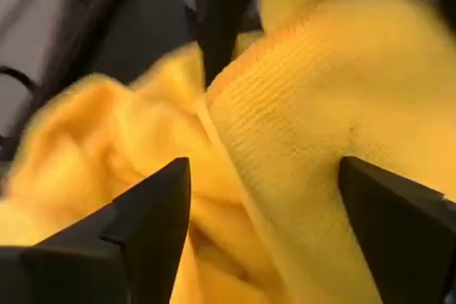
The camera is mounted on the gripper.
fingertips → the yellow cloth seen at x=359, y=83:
43 millimetres
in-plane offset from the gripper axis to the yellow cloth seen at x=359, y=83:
31 millimetres to the right, then 28 millimetres up
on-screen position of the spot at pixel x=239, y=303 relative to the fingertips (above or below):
below
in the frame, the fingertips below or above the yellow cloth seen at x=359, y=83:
below
